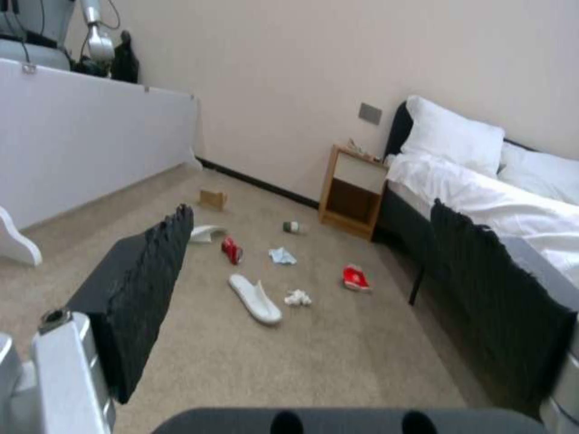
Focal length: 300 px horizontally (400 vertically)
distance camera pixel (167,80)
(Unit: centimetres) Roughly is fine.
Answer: 236 centimetres.
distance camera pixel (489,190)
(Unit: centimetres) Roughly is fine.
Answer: 111 centimetres.
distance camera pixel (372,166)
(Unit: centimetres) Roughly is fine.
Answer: 213 centimetres.
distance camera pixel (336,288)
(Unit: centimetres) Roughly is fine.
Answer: 140 centimetres.
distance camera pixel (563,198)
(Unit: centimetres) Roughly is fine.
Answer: 217 centimetres.
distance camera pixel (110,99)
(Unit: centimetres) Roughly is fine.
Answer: 127 centimetres.
